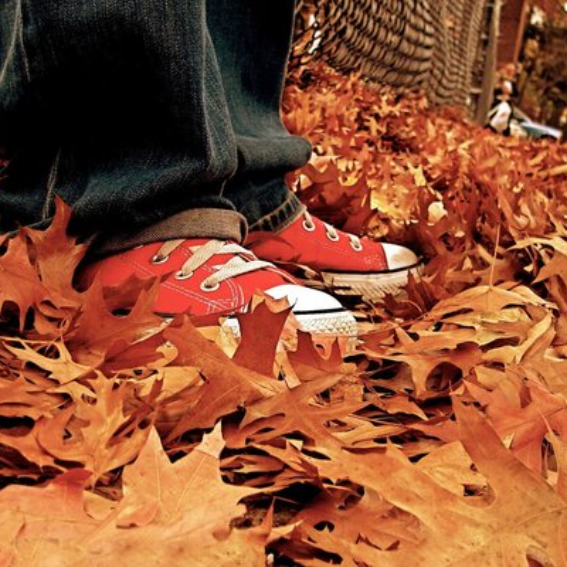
* **the cuffed jean hem at (179, 230) to the red canvas shoe at (220, 284) straight line:** 7.3 cm.
* **the shoelace at (209, 254) to the white rubber toe cap at (316, 309) straight line:** 10.2 cm.
